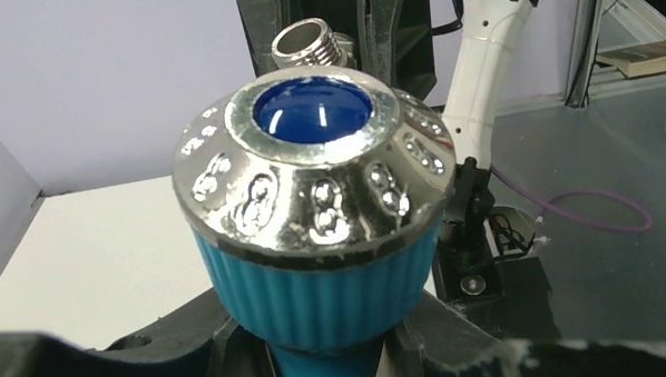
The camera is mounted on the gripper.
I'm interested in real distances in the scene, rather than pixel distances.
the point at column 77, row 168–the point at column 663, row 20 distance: 1206 millimeters
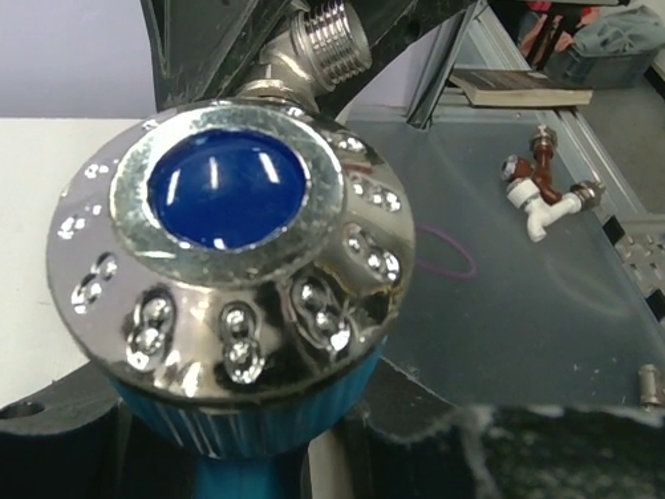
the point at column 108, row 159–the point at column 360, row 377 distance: 41 millimeters
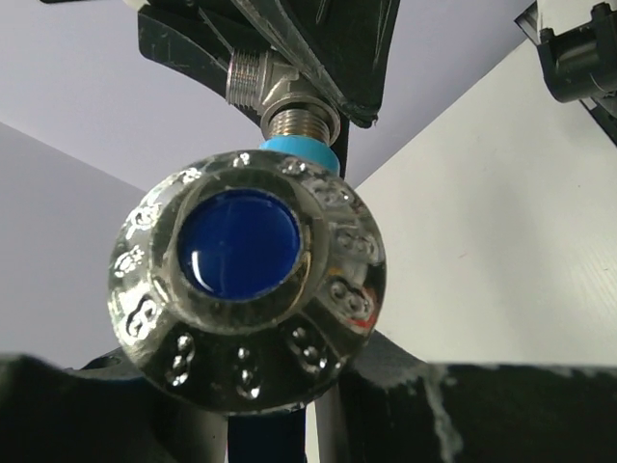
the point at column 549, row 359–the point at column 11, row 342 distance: 740 millimeters
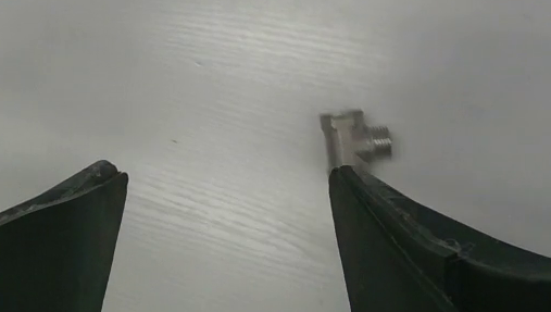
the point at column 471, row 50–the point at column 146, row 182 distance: 224 millimeters
